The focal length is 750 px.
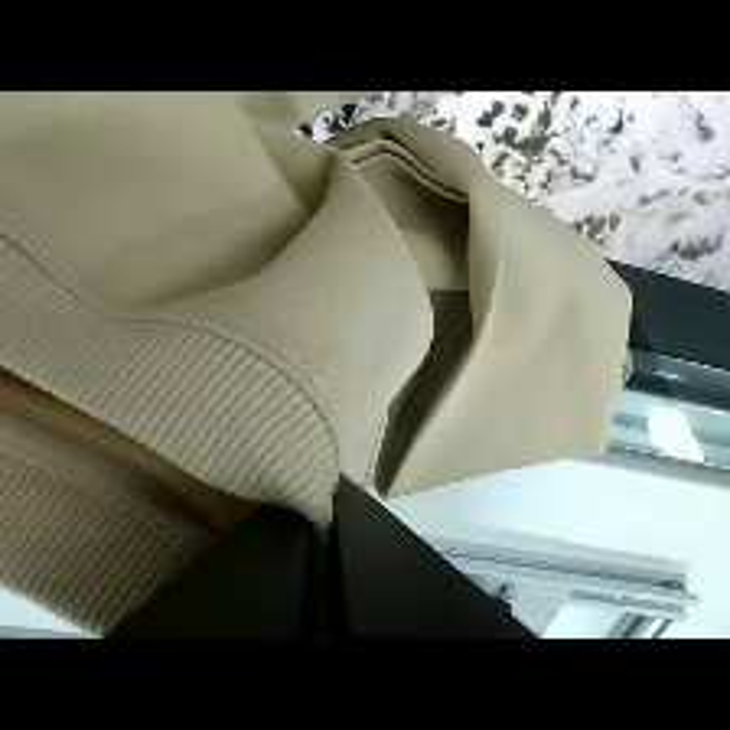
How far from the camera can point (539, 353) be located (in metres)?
0.345

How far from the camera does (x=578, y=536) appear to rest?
0.452 metres

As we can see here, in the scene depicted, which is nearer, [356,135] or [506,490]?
[356,135]

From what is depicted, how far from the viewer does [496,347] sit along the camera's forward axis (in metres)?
0.329

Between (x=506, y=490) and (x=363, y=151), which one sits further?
(x=506, y=490)

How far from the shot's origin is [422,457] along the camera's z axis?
37.9cm

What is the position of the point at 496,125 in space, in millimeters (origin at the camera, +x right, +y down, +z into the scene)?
(76, -117, 315)

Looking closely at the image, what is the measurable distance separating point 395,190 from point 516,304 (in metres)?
0.070

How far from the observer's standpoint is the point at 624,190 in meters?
0.336

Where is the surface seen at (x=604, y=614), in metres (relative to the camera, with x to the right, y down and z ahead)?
(0.191, 0.139, 0.496)

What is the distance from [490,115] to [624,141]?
6.2cm

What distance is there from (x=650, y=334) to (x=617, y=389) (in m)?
0.040

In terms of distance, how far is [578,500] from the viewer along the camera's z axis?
0.436 meters

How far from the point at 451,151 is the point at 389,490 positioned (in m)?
0.178

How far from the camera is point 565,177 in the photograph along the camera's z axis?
0.330 m

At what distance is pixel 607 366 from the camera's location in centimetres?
35.8

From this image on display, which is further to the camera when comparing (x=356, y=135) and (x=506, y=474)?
(x=506, y=474)

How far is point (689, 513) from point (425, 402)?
19.8 centimetres

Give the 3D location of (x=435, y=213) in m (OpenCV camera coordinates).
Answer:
(0.050, -0.081, 0.315)

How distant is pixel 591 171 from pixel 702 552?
26.8cm

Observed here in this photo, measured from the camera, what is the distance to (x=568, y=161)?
0.326 m
